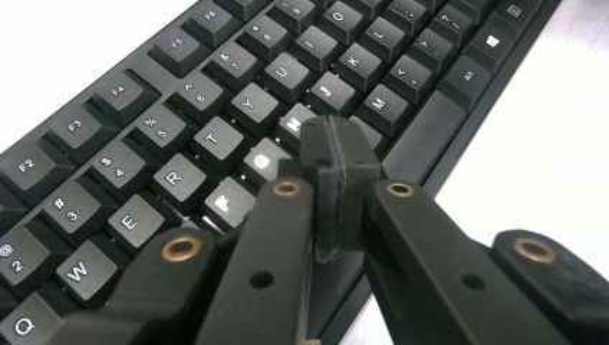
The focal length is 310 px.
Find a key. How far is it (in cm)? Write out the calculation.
Pixel: (36, 168)
Opposite edges: (13, 146), (53, 187)
Apparent size = sqrt((53 - 13)^2 + (187 - 146)^2) = 57 px
True size: about 2.0 cm
Depth = focal length * true size / apparent size = 310 * 2.0 / 57 = 10.9 cm
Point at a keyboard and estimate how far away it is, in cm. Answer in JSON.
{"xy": [140, 102], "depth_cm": 11.4}
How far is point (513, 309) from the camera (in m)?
0.046
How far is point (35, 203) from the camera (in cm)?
10.1
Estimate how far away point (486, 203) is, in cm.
13.0
